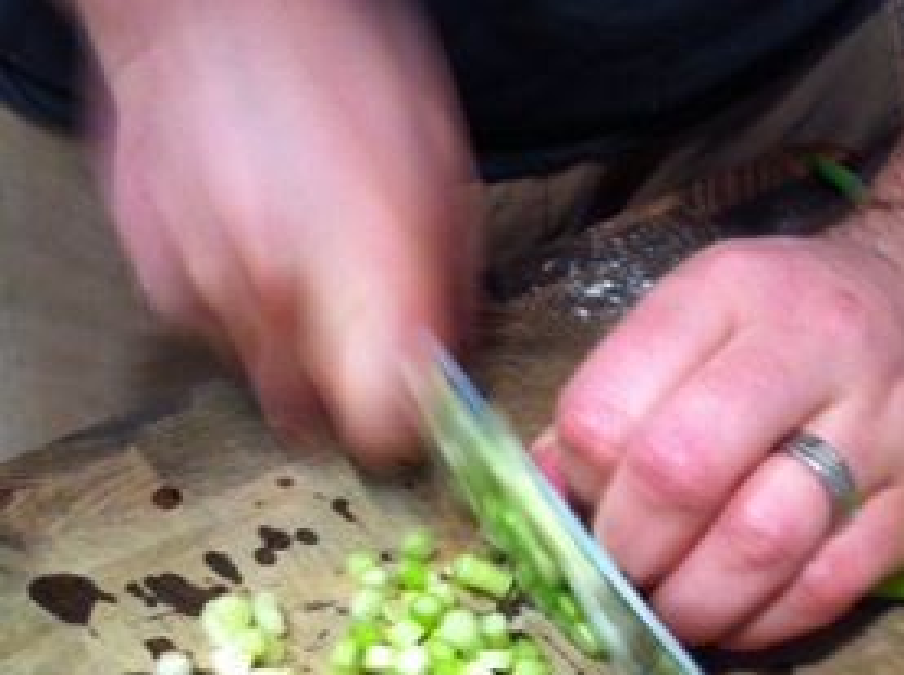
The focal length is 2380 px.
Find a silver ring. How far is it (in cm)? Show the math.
Position in the image: (824, 471)
Edges: (794, 435), (853, 507)
Span in the image = sqrt((853 - 794)^2 + (507 - 435)^2) = 93 px
True span ≈ 2.2 cm
Depth = focal length * true span / span in the image = 2380 * 2.2 / 93 = 56.3 cm
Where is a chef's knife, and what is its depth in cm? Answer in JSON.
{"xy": [647, 650], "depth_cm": 55.7}
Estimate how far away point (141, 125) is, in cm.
54.6
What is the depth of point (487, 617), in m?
0.614
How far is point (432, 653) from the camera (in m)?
0.601
